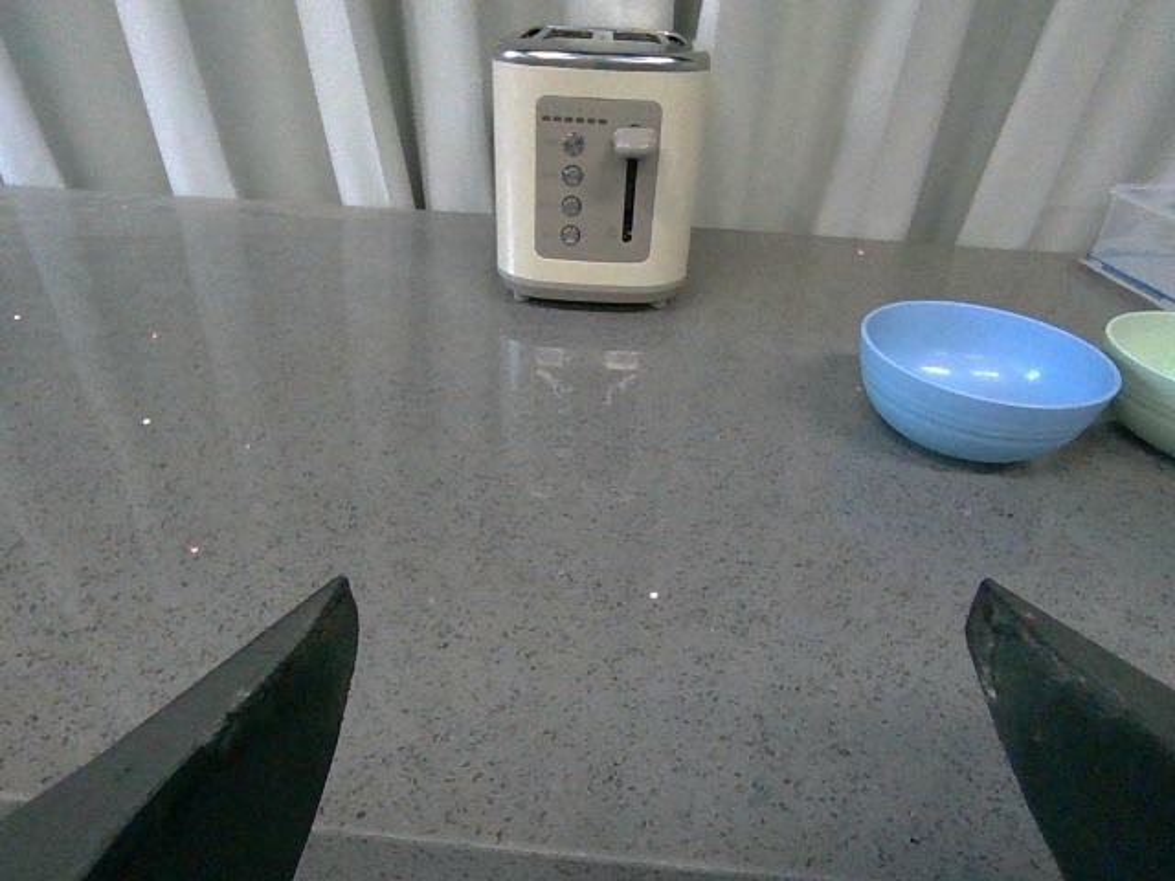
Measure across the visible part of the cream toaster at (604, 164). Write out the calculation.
Real size ≈ 14.2 cm
Edges: (495, 160), (697, 169)
Apparent size = √((697 - 495)² + (169 - 160)²) = 202 px
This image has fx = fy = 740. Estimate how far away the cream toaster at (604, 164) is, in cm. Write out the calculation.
Distance = focal length · real size / apparent size = 740 · 14.2 / 202 = 52.0 cm
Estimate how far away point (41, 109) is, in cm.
76.8
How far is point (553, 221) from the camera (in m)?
0.53
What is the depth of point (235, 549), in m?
0.33
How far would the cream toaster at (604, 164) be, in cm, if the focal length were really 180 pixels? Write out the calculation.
Distance = focal length · real size / apparent size = 180 · 14.2 / 202 = 12.7 cm
